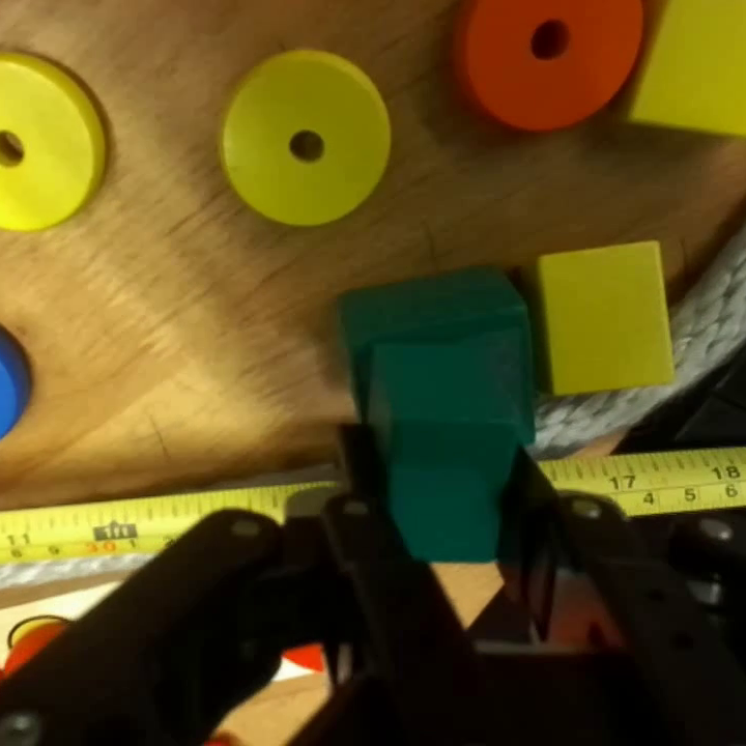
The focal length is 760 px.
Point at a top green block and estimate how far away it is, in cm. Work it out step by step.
Position in the image: (448, 513)
Edges: (450, 344), (450, 561)
Size in the image = 561 - 344 = 217 px
Real size ~ 4.4 cm
Depth = focal length * real size / size in the image = 760 * 4.4 / 217 = 15.4 cm
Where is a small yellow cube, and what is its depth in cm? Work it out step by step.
Position in the image: (606, 321)
Edges: (592, 249), (611, 390)
Size in the image = sqrt((611 - 592)**2 + (390 - 249)**2) = 142 px
Real size ~ 3.2 cm
Depth = focal length * real size / size in the image = 760 * 3.2 / 142 = 17.1 cm
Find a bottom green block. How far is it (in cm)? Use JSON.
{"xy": [432, 294], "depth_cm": 17.7}
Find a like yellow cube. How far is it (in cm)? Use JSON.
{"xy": [727, 67], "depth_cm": 15.6}
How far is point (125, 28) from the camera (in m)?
0.160
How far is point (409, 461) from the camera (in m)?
0.144
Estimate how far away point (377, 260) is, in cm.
18.6
